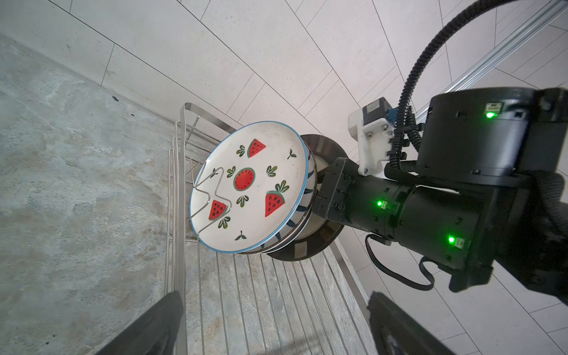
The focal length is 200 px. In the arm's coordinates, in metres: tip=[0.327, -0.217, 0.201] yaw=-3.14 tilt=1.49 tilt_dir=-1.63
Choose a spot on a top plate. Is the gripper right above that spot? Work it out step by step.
Top plate: at (261, 156)
Where the gripper would land: below the picture
Offset right in the picture ≈ 0.010 m
Offset up in the picture ≈ 0.245 m
Picture right, in the arm's axes = (cos(yaw), sin(yaw)) = (cos(-3.14), sin(-3.14)) = (-1.000, -0.002)
Picture up, in the arm's axes = (-sin(yaw), cos(yaw)) = (0.002, -1.000)
Move = offset right · picture right + offset up · picture up = 0.010 · (-1.000, -0.002) + 0.245 · (0.002, -1.000) = (-0.010, -0.245) m
Goal = tip + move = (0.327, -0.217) + (-0.010, -0.245) = (0.317, -0.462) m
Distance to move = √((-0.010)² + (-0.245)²) = 0.245 m
Lined up (within 0.02 m)? 0.245 ≥ 0.02, so no
